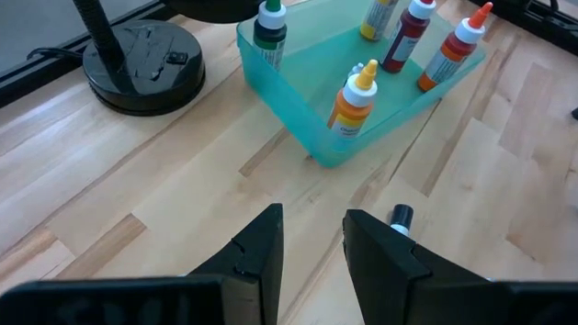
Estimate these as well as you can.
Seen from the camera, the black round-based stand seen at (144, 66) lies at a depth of 321 mm.
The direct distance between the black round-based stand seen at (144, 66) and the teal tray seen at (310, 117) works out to 190 mm.
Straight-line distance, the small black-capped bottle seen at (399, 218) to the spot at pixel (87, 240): 283 mm.
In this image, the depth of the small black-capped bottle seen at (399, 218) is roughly 288 mm.
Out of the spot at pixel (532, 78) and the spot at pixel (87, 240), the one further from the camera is the spot at pixel (532, 78).
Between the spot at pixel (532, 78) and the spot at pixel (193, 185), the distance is 521 mm.
